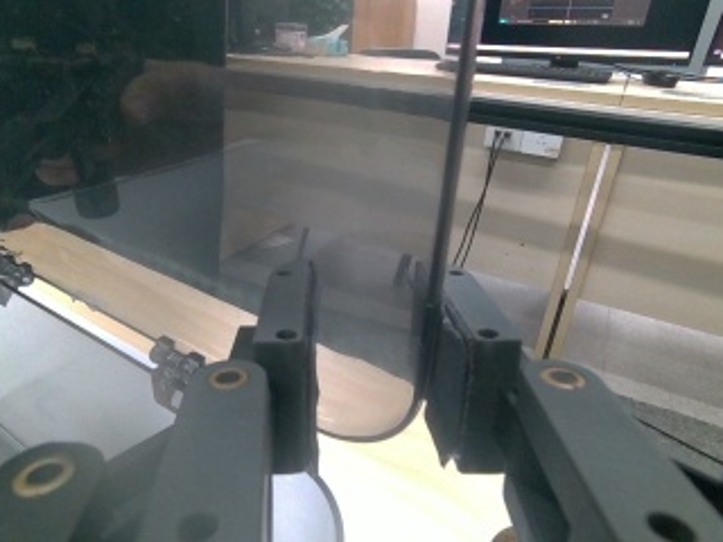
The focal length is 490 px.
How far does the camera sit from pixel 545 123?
815 mm

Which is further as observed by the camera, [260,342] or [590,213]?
[590,213]

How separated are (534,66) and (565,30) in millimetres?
113

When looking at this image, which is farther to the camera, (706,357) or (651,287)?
(706,357)

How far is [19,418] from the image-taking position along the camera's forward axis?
0.688ft

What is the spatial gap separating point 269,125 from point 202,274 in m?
0.06

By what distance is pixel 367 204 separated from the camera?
8.9 centimetres

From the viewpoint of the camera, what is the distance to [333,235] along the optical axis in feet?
0.31

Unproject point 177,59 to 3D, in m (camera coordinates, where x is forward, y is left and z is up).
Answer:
(0.101, 0.039, 0.045)

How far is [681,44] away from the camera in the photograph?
124.9 centimetres

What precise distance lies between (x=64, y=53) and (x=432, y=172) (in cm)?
12.2

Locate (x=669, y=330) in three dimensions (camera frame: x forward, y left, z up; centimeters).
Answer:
(163.2, -97.4, -19.0)

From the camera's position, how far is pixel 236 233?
0.12m

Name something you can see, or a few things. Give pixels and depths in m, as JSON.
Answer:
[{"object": "lid", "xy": [125, 170], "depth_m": 0.145}]

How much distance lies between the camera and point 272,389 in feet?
0.25

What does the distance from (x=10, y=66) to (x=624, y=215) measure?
4.058ft

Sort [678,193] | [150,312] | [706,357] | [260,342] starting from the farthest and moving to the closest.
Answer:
[706,357] > [678,193] > [150,312] > [260,342]

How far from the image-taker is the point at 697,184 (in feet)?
3.53
